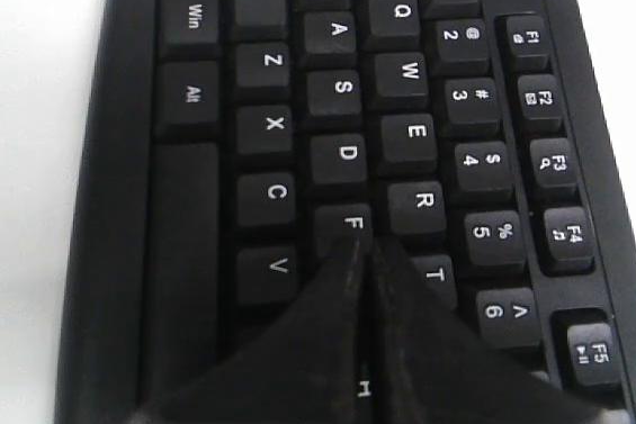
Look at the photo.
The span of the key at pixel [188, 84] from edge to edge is 16 millimeters.
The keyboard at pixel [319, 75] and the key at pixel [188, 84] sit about 35 millimeters from each other.
